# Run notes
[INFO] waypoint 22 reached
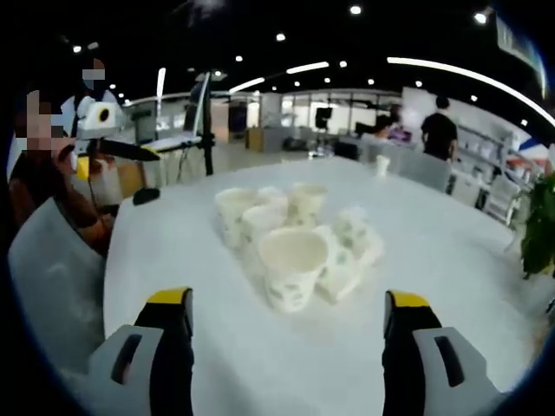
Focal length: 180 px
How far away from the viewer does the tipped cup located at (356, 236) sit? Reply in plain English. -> The distance from the camera to the tipped cup located at (356, 236) is 26.4 cm.
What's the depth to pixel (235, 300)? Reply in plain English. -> Pixel (235, 300) is at a depth of 20.4 cm.
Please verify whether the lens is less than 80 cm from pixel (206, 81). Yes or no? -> yes
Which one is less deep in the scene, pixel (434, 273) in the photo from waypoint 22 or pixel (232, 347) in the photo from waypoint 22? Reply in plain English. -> Checking pixel (434, 273) in the photo from waypoint 22 against pixel (232, 347) in the photo from waypoint 22, the one with less depth is pixel (232, 347) in the photo from waypoint 22.
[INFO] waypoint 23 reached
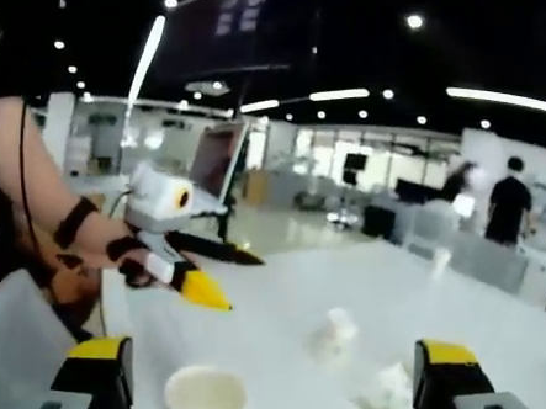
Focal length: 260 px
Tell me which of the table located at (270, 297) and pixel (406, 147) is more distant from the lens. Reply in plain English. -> Between pixel (406, 147) and the table located at (270, 297), the one that lies farther from the camera is pixel (406, 147).
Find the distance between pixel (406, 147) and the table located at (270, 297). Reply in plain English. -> Taking depth into account, pixel (406, 147) and the table located at (270, 297) are 555.2 cm apart.
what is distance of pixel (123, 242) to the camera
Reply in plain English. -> Pixel (123, 242) appears at a camera distance of 24.8 cm.
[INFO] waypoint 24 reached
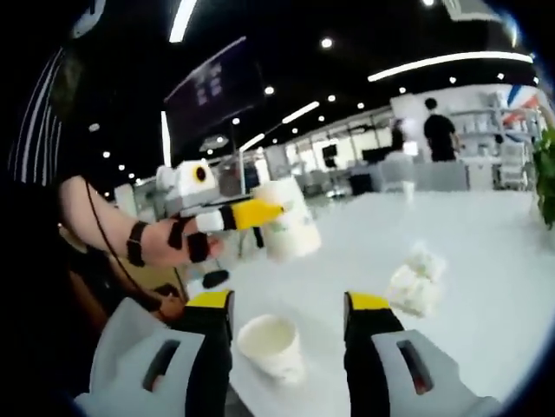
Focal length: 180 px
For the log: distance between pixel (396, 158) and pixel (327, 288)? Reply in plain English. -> Measured in 3D, the distance from pixel (396, 158) to pixel (327, 288) is 220.4 cm.
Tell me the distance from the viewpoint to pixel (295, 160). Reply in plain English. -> The photo places pixel (295, 160) at a depth of 562.4 cm.
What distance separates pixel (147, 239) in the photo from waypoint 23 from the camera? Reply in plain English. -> The distance from the camera to pixel (147, 239) in the photo from waypoint 23 is 25.8 cm.
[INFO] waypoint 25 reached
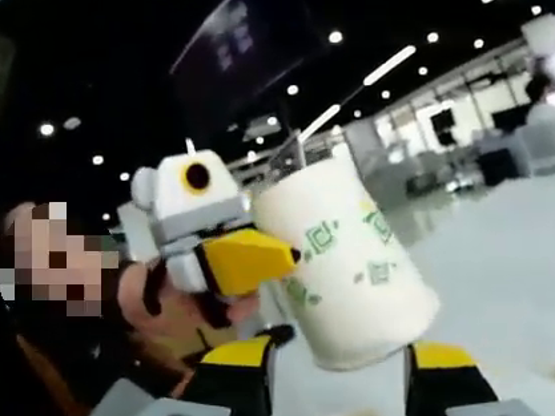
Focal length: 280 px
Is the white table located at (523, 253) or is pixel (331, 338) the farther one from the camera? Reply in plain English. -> Of the white table located at (523, 253) and pixel (331, 338), the one farther from the camera is the white table located at (523, 253).
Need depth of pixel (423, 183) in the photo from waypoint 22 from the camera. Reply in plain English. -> The photo places pixel (423, 183) in the photo from waypoint 22 at a depth of 78.7 cm.
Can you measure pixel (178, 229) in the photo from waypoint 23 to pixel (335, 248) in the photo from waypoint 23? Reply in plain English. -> Going straight from pixel (178, 229) in the photo from waypoint 23 to pixel (335, 248) in the photo from waypoint 23 covers 79.7 cm.
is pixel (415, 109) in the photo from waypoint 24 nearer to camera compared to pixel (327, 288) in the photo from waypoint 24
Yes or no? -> no
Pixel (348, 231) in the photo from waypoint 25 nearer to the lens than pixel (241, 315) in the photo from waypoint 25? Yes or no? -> yes
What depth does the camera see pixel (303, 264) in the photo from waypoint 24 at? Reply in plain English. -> From the lens, pixel (303, 264) in the photo from waypoint 24 is about 52.8 cm away.
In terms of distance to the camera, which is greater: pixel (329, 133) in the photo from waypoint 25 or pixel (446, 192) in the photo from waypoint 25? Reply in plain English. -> Between pixel (329, 133) in the photo from waypoint 25 and pixel (446, 192) in the photo from waypoint 25, the more distant from the lens is pixel (329, 133) in the photo from waypoint 25.
